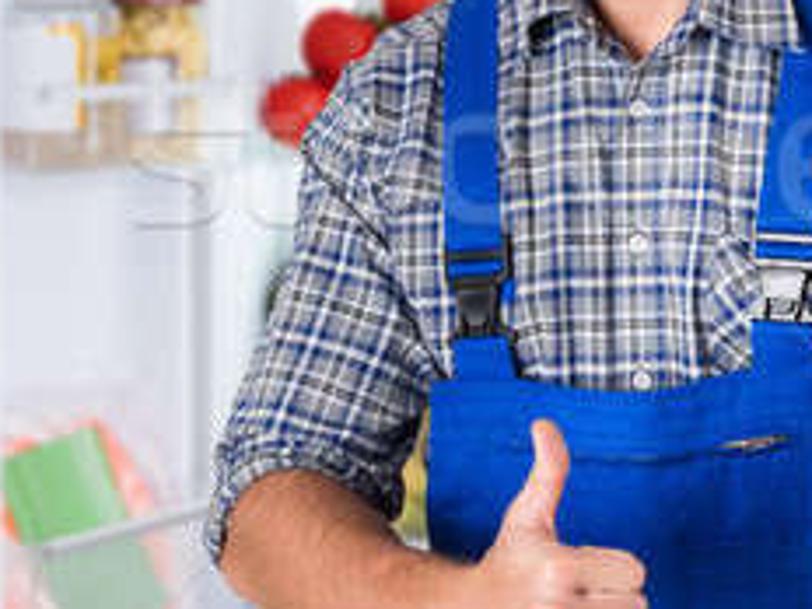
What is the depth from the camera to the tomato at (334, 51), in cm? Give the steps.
Edges: (309, 74), (368, 15)
Physical span across the line of sight ≈ 8.9 cm
Span in the image = √((368 - 309)² + (74 - 15)²) = 83 px
Focal length ≈ 1900 px
Depth = focal length · physical span / span in the image = 1900 · 8.9 / 83 = 203.7 cm
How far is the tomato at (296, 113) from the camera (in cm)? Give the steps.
Edges: (316, 77), (273, 142)
Physical span across the line of sight ≈ 8.0 cm
Span in the image = √((316 - 273)² + (142 - 77)²) = 78 px
Depth = focal length · physical span / span in the image = 1900 · 8.0 / 78 = 194.9 cm
